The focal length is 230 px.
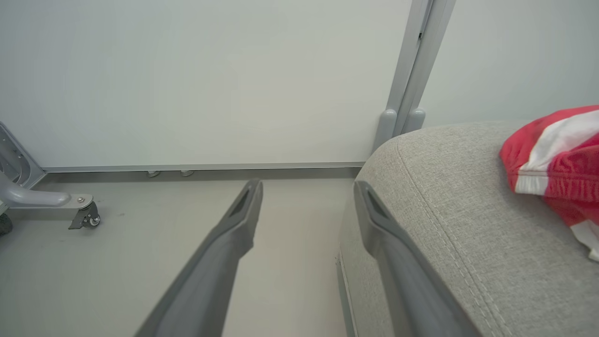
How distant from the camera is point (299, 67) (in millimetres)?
445

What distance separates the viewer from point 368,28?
406 millimetres

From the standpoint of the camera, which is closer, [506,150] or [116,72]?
[506,150]

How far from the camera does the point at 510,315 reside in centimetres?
12.4

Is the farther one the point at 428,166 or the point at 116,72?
the point at 116,72

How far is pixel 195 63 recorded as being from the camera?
17.05 inches

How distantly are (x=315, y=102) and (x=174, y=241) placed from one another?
43.7 cm

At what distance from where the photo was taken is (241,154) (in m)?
0.573

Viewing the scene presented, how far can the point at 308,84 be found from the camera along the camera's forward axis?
46.8cm

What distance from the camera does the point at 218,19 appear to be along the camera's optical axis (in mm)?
389

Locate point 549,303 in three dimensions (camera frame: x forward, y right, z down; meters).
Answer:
(0.119, 0.140, 0.076)

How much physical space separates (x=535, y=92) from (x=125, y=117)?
904mm

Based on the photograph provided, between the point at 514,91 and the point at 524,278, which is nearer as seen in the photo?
the point at 524,278

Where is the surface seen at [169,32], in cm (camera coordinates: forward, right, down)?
(39.7, -23.1, -24.0)

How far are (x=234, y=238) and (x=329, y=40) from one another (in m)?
0.430

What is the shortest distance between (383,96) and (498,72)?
235mm

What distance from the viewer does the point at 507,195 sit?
0.564 feet

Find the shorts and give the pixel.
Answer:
[557,155]
